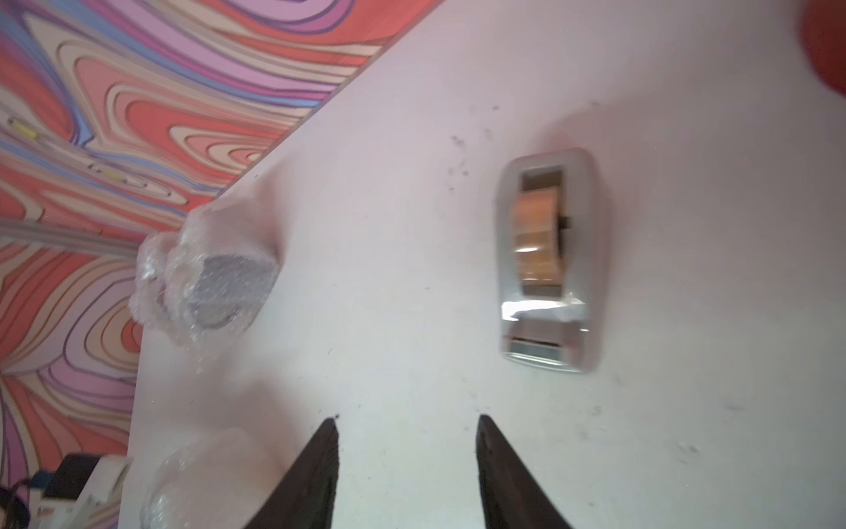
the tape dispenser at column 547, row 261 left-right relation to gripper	right
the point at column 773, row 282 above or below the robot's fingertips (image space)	above
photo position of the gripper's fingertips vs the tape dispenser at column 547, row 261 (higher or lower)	lower
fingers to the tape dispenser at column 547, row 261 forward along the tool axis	3 in
